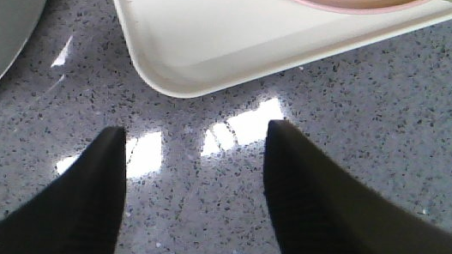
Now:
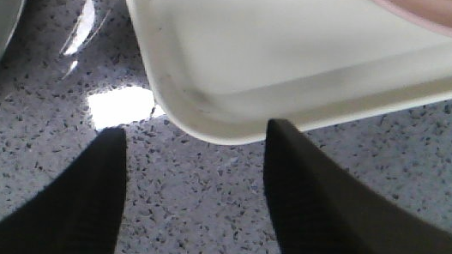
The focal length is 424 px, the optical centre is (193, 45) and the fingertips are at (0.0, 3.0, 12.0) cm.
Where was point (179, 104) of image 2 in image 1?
[152, 73]
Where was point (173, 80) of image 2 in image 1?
[147, 57]
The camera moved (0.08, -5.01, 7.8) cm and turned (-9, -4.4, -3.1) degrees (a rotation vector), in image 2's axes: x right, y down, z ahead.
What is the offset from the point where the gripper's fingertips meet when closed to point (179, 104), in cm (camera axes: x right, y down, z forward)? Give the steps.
Same point in image 1: (152, 73)
Lens distortion: small
With the camera's turn undone = (152, 73) rotated by (9, 4.4, 3.1) degrees = (185, 5)
Parallax in y = 5 − 104 = -99 px
Pixels from centre = 5 − 45 = -40 px
Depth = (focal length × move down − pixels from centre × move ahead) ÷ parallax = (424 × (-5.01) − (-40) × 7.8) ÷ (-99) = (-2124.24 − (-312)) ÷ (-99) = -1812.24 ÷ (-99) = 18.3 cm
Right of the camera = (x − centre x) × depth ÷ focal length = (179 − 193) × 18.3 ÷ 424 = -0.6 cm
Down from the camera = (y − centre y) × depth ÷ focal length = (104 − 45) × 18.3 ÷ 424 = 2.5 cm
Offset = (right, down, depth) − fingertips = (-0.6, 2.5, 18.3) − (0.0, 3.0, 12.0) = (-0.6, -0.5, 6.3) cm
Is that point where the fingertips would close? no
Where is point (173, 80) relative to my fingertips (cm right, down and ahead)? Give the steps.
Same point in image 1: (147, 57)
Lens distortion: small
With the camera's turn undone = (147, 57) rotated by (9, 4.4, 3.1) degrees = (181, -11)
Parallax in y = -11 − 80 = -91 px
Pixels from centre = -11 − 45 = -56 px
Depth = (focal length × move down − pixels from centre × move ahead) ÷ parallax = (424 × (-5.01) − (-56) × 7.8) ÷ (-91) = (-2124.24 − (-436.8)) ÷ (-91) = -1687.44 ÷ (-91) = 18.5 cm
Right of the camera = (x − centre x) × depth ÷ focal length = (173 − 193) × 18.5 ÷ 424 = -0.9 cm
Down from the camera = (y − centre y) × depth ÷ focal length = (80 − 45) × 18.5 ÷ 424 = 1.5 cm
Offset = (right, down, depth) − fingertips = (-0.9, 1.5, 18.5) − (0.0, 3.0, 12.0) = (-0.9, -1.5, 6.5) cm
Is that point where the fingertips would close? no
